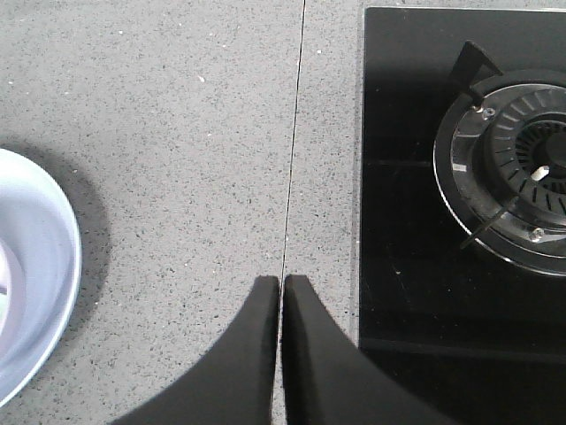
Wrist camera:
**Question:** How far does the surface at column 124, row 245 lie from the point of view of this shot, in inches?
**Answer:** 14.2

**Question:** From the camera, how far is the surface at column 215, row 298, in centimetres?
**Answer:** 34.0

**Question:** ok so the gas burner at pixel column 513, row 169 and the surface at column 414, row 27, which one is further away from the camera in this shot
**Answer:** surface at column 414, row 27

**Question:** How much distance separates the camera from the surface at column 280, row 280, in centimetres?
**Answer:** 34.1

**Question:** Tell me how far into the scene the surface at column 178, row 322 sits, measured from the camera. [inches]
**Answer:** 13.2

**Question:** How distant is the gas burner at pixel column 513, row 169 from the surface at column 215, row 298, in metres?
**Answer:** 0.244

